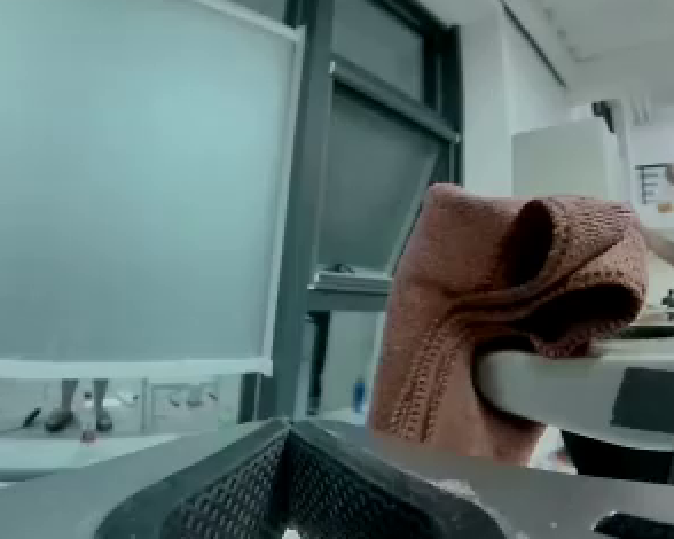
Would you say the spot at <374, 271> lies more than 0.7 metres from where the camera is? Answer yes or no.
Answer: yes
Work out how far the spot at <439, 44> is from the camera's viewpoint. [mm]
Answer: That's 1733 millimetres.
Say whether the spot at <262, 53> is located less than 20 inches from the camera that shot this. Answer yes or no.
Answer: no
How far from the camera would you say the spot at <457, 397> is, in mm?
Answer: I'd say 120 millimetres.
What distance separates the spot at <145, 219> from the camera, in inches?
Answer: Depth: 34.0 inches.
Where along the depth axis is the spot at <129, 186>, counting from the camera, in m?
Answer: That's 0.827 metres.
